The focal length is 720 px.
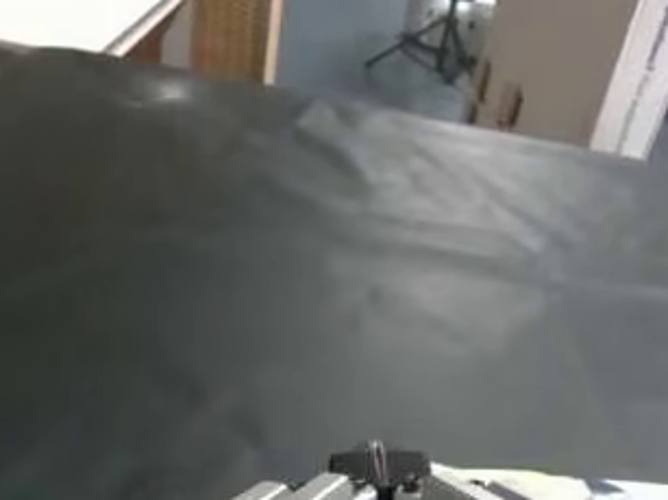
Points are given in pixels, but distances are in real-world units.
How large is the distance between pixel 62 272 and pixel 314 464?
0.474 feet

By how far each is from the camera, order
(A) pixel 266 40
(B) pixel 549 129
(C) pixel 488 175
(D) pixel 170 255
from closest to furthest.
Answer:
1. (D) pixel 170 255
2. (C) pixel 488 175
3. (A) pixel 266 40
4. (B) pixel 549 129

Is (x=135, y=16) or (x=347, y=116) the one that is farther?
(x=135, y=16)

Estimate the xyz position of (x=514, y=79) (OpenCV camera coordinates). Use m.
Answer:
(0.394, -0.370, 1.567)

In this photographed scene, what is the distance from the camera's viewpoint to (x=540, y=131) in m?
1.39

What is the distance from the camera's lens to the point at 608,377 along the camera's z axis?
311 mm

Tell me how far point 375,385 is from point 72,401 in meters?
0.11

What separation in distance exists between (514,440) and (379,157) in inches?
9.57

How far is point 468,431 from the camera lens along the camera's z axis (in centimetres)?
26.8

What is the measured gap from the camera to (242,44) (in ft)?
3.42

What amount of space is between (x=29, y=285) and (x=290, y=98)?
27.7 cm

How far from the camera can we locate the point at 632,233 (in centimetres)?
43.7

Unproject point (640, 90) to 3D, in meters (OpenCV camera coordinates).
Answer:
(0.491, -0.255, 1.143)

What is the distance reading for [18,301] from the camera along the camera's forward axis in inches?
11.40

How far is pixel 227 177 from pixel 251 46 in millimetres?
673

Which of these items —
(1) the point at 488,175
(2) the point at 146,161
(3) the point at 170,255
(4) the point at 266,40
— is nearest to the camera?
(3) the point at 170,255

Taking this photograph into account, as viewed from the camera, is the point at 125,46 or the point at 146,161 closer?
the point at 146,161

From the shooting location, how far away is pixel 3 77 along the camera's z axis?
475 millimetres

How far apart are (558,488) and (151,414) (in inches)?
5.76

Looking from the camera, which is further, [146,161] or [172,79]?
[172,79]

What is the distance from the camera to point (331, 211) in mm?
396

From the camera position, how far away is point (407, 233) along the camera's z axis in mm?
388

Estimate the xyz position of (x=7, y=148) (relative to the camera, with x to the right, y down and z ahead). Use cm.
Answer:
(-17.9, -5.5, 39.7)
